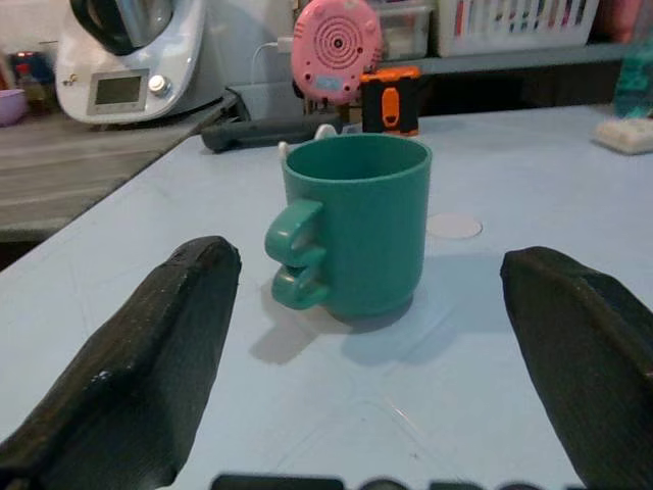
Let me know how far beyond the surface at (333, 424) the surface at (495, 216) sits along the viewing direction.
Estimated 160 mm.
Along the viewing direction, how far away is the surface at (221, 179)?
I'd estimate 496 mm.
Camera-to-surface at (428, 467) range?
Depth: 170 mm.
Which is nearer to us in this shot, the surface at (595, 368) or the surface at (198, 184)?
I'd say the surface at (595, 368).
